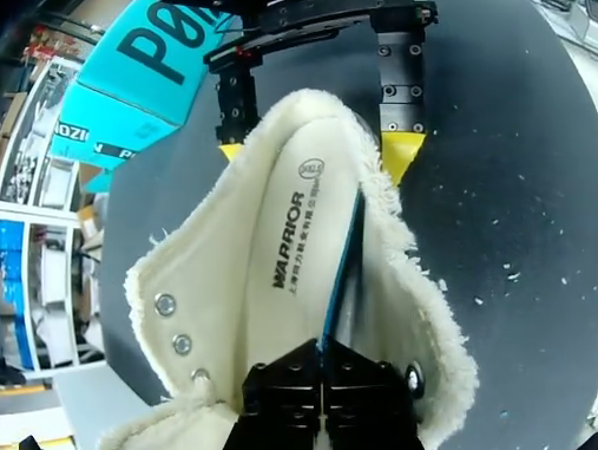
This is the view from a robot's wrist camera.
Which of point (414, 200) and point (372, 89) is the camera farther from?
Point (372, 89).
How far is point (140, 110) from point (372, 89) (cm)? No need to be exact.
~23 cm.
For this image, determine the depth of point (251, 341). Give it in cm. No need to be exact.
~12 cm.
So how far away from us is point (293, 417) in this picture (cm)? No need to be exact.
~6 cm.
Say the depth of point (208, 105). Give it in cm. No need to be exact.
~23 cm.
